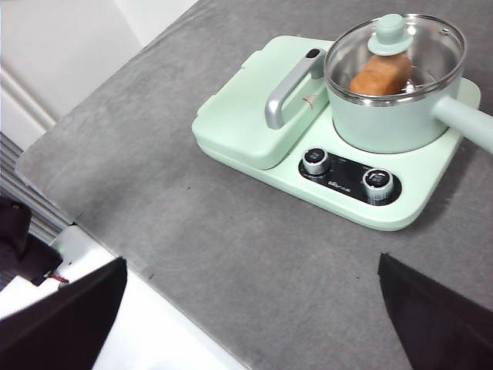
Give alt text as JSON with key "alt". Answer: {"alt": "A mint green cooking appliance with a lidded pot on a grey tabletop"}
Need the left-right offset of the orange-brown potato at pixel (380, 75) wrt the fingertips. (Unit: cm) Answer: right: 14.8 cm
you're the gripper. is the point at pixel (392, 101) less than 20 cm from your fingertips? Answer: no
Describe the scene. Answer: A mint green cooking appliance with two control knobs sits on a grey tabletop. On it are a pot with a glass lid, holding an orange-brown item, and a closed section with a silver handle. Dark gripper fingers show at the bottom of the view.
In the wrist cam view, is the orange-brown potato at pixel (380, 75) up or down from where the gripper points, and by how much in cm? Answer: up: 4.3 cm
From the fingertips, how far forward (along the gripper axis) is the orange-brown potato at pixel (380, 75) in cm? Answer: 32.0 cm
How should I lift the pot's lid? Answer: Grip the knob on top and lift straight up, keeping the glass level.
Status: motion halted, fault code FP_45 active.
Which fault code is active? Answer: FP_45
